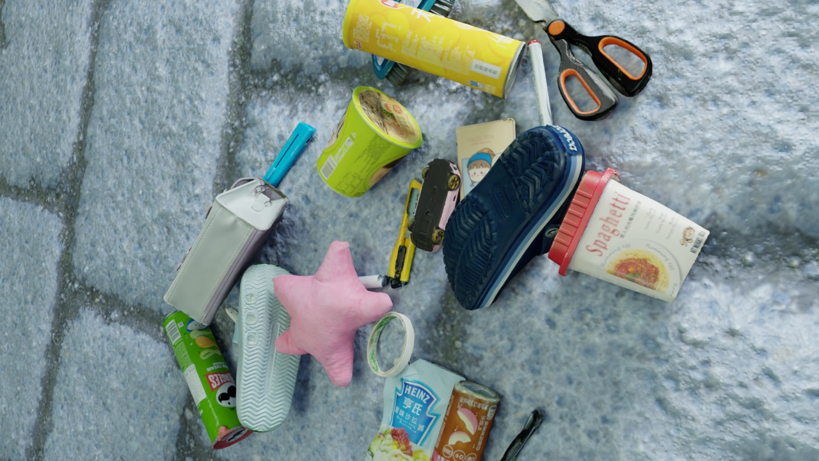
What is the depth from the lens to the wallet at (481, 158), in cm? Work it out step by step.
Edge pixels: (462, 126), (462, 199)
Actual span across the line of sight ≈ 9.0 cm
Span in pixels = 199 - 126 = 73 px
Focal length ≈ 590 px
Distance = focal length · actual span / span in pixels = 590 · 9.0 / 73 = 72.7 cm
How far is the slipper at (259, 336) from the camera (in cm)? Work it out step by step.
Edge pixels: (261, 263), (271, 430)
Actual span across the line of sight ≈ 25.1 cm
Span in pixels = √((271 - 261)² + (430 - 263)²) = 167 px
Distance = focal length · actual span / span in pixels = 590 · 25.1 / 167 = 88.7 cm
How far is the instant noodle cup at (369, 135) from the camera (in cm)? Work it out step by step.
Edge pixels: (395, 99), (345, 196)
Actual span across the line of sight ≈ 14.8 cm
Span in pixels = √((395 - 345)² + (196 - 99)²) = 109 px
Distance = focal length · actual span / span in pixels = 590 · 14.8 / 109 = 80.1 cm
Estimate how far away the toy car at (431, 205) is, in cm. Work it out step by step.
Edge pixels: (447, 159), (424, 250)
Actual span across the line of sight ≈ 12.1 cm
Span in pixels = √((447 - 424)² + (250 - 159)²) = 94 px
Distance = focal length · actual span / span in pixels = 590 · 12.1 / 94 = 75.9 cm
